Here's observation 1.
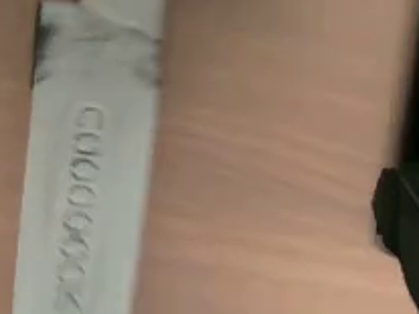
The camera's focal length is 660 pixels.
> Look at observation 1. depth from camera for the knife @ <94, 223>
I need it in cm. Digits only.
23.8
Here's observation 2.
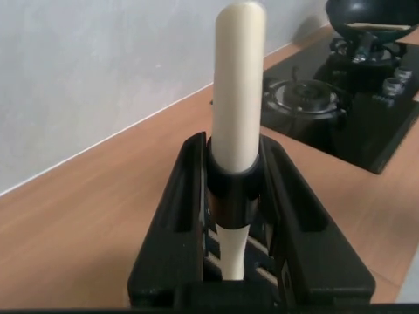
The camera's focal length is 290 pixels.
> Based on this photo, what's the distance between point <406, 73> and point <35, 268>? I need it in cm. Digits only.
87.9
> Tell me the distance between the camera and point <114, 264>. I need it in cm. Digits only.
39.8
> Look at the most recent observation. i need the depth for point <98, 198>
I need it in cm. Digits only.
49.4
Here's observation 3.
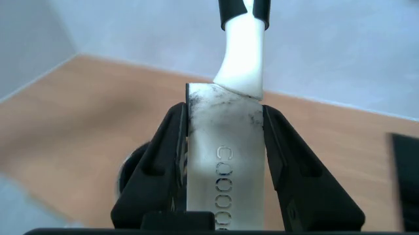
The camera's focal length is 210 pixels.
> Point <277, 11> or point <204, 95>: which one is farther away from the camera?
point <277, 11>
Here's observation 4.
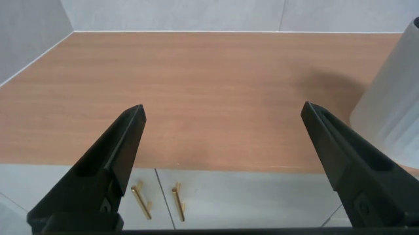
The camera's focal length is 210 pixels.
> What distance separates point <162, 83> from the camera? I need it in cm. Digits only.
55.1
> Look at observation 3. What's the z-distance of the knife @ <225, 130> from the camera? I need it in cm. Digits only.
12.0
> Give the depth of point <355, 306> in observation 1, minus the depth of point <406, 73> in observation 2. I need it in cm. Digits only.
-43.4
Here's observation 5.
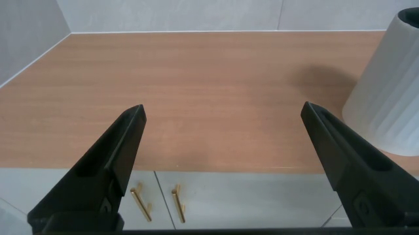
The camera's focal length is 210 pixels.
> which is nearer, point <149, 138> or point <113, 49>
point <149, 138>
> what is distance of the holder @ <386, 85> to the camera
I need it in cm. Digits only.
33.7
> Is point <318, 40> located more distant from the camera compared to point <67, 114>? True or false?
True.
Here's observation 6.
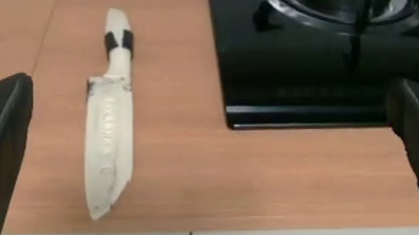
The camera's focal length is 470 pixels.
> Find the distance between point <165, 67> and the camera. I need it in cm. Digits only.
47.8
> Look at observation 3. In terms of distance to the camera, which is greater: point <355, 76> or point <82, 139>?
point <82, 139>
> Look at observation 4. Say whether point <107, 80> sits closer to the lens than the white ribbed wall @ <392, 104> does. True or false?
False.
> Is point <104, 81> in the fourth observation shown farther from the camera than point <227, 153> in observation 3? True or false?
True.
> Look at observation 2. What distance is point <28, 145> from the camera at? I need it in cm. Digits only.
54.4
